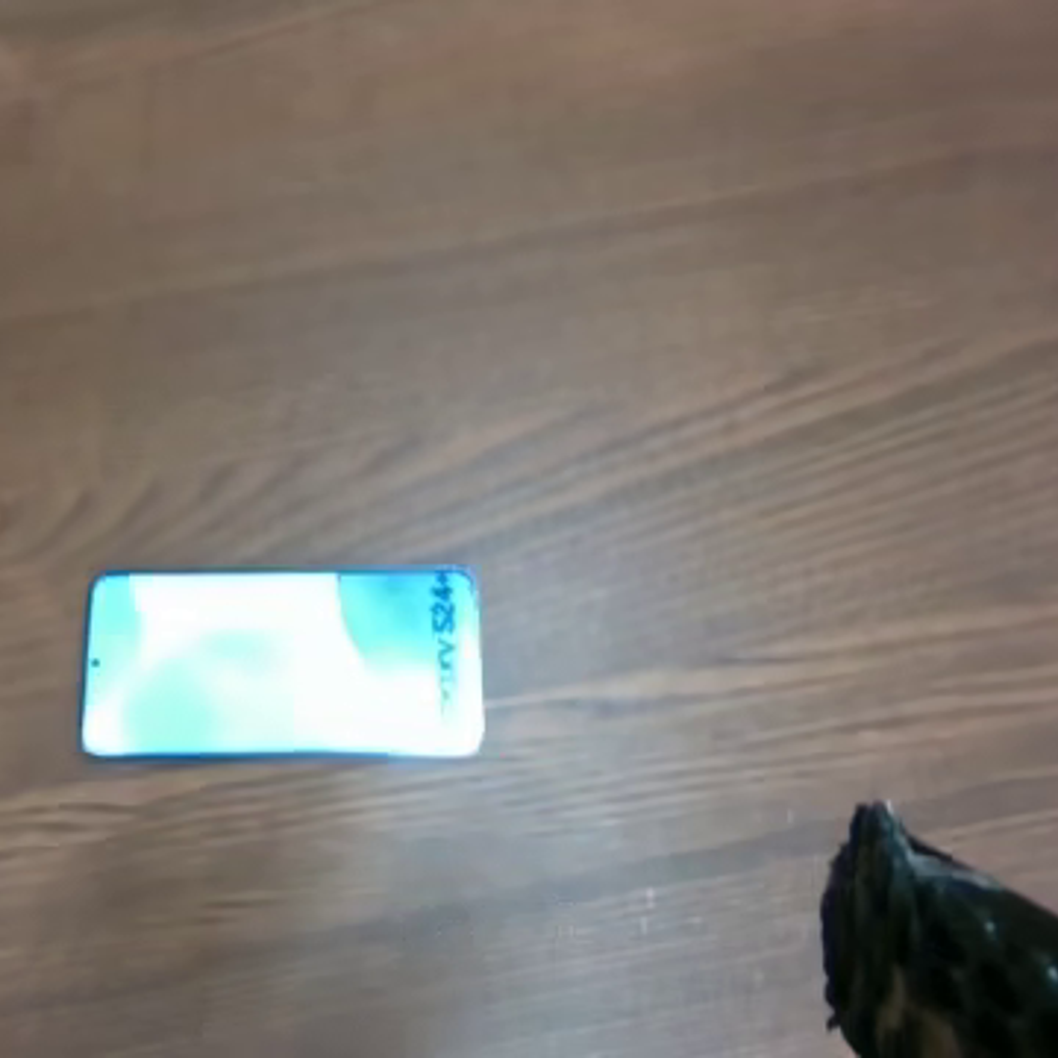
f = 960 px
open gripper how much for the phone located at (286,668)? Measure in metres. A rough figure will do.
0.07m

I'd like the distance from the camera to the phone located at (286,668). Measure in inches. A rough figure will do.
15in

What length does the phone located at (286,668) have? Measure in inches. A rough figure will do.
6in

